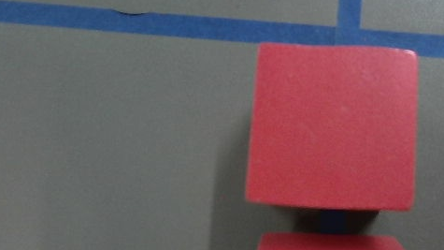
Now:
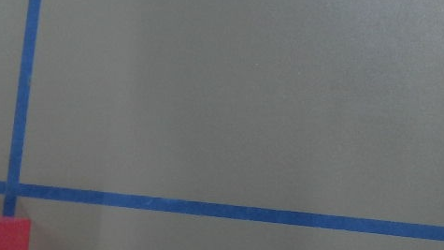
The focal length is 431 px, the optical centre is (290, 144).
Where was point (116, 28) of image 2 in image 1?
out of view
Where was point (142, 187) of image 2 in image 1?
out of view
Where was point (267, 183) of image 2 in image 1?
out of view
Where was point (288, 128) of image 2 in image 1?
out of view
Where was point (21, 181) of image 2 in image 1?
[361, 26]
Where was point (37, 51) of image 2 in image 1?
out of view
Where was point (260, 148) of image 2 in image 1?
out of view
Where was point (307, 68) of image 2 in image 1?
out of view
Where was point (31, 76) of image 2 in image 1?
out of view
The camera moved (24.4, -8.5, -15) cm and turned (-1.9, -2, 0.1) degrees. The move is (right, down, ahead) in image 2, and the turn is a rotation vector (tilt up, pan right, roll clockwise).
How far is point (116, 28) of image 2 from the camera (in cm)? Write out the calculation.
Match in image 1: out of view, so can't triangulate
Depth ~ 33.5 cm
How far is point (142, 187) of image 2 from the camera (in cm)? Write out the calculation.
Match in image 1: out of view, so can't triangulate
Depth ~ 32.5 cm
